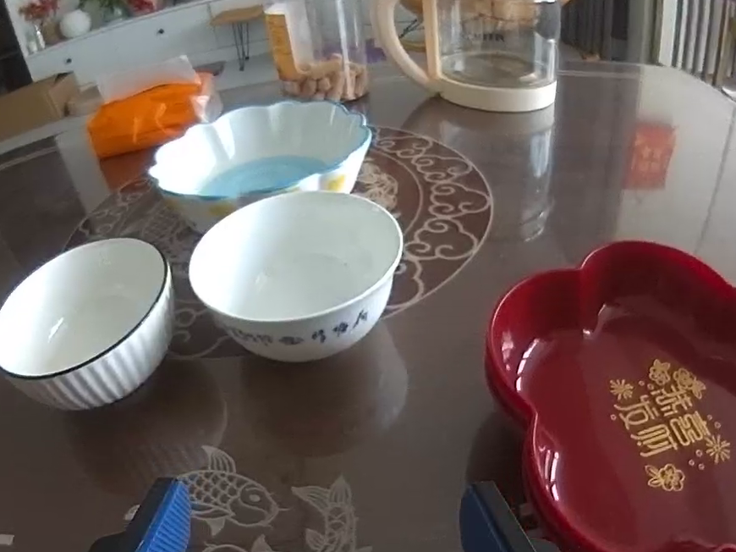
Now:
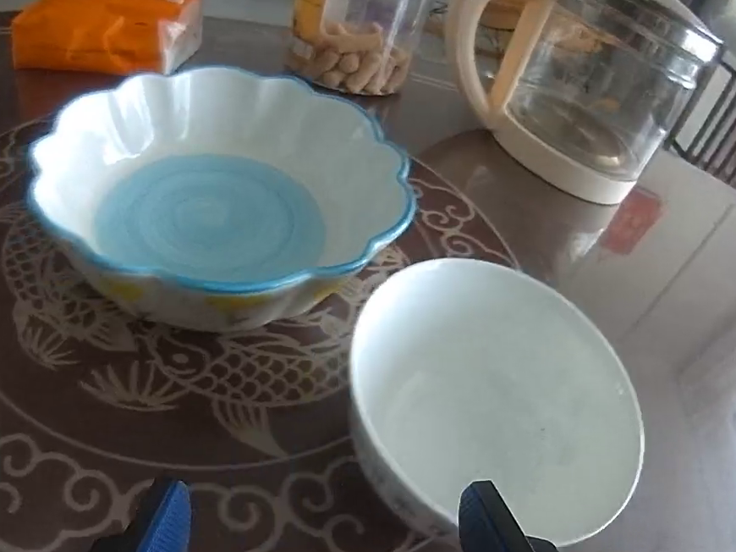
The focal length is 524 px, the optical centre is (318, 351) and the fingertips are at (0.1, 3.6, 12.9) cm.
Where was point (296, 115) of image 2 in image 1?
[296, 120]
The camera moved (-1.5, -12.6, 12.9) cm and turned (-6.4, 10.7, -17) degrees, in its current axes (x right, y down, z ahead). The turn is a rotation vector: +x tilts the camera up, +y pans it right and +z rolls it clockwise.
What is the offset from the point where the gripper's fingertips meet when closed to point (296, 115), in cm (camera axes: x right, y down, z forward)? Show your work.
Match in image 1: (296, 120)
Lens distortion: too large to triangulate
Depth by eye ≈ 27.2 cm
Right of the camera ≈ -1.2 cm
Down from the camera ≈ -13.2 cm
From the fingertips = (right, down, depth) − fingertips = (-1.2, -13.2, 27.2) − (0.1, 3.6, 12.9) = (-1.3, -16.8, 14.3) cm
Between the fingers? no
